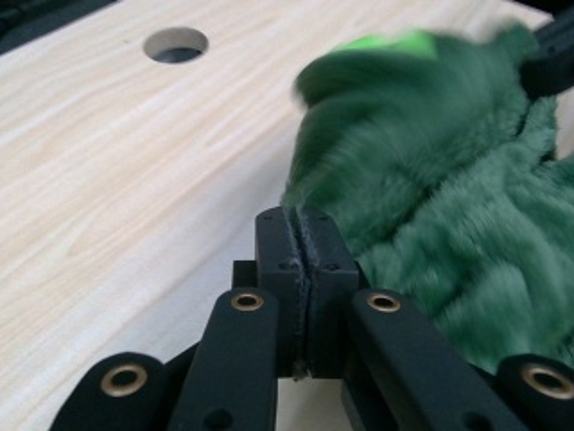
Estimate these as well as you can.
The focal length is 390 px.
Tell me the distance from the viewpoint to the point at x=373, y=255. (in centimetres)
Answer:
Roughly 12.8 cm from the viewpoint.
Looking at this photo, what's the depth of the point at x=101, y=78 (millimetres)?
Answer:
Roughly 267 mm from the viewpoint.
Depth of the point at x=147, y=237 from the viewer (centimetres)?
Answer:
Close to 19.7 cm.
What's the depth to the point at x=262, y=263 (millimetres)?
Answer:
It's 86 mm away.
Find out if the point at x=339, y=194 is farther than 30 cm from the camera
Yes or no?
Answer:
No.
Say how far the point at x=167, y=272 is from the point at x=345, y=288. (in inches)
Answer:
I'd say 5.0 in.
